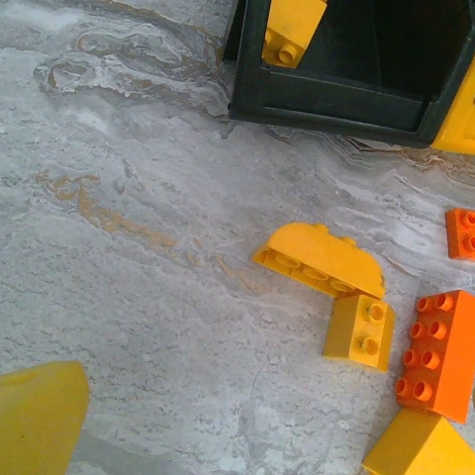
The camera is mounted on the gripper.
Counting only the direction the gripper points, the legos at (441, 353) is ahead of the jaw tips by 0.082 metres.
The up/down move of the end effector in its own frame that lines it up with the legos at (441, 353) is 0.064 metres down.
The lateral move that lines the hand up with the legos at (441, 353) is 0.081 metres right.
